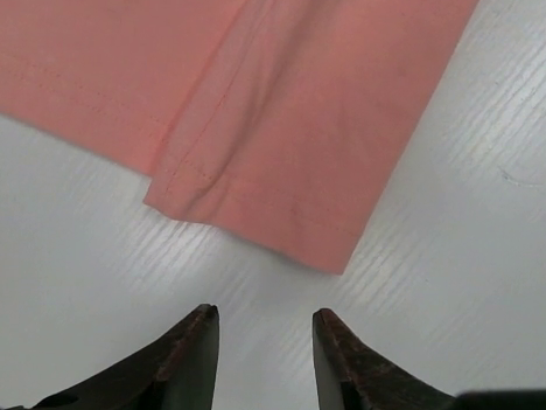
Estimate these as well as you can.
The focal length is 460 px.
| the pink shirt at x=265, y=97 distance from fingertips | 0.089 m |
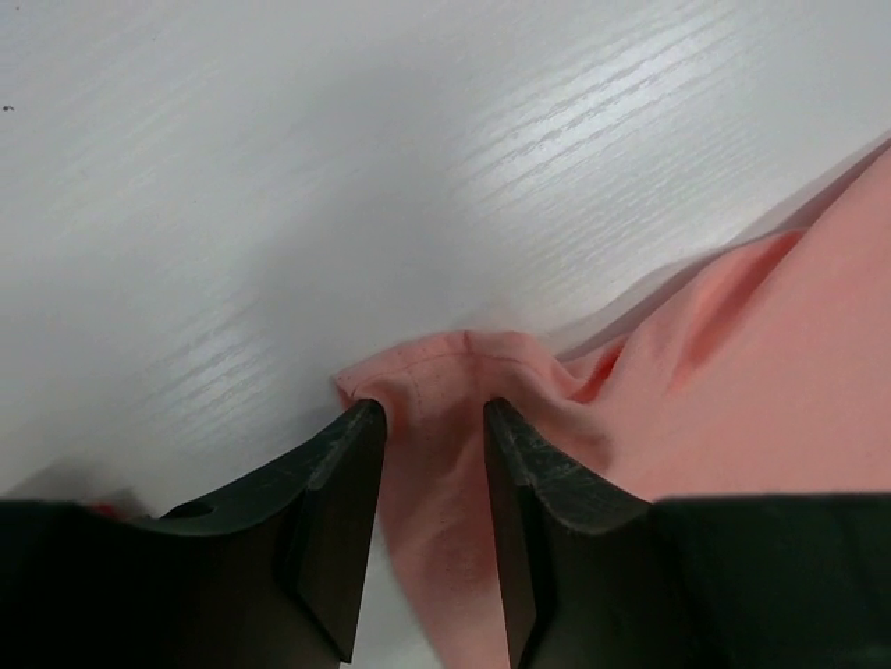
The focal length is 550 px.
| the cloth at x=749, y=386 distance from fingertips | 0.099 m |
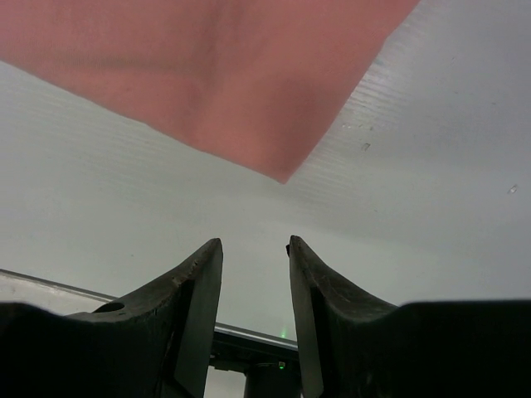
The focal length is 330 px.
| the cloth at x=246, y=80 distance from fingertips | 0.078 m |
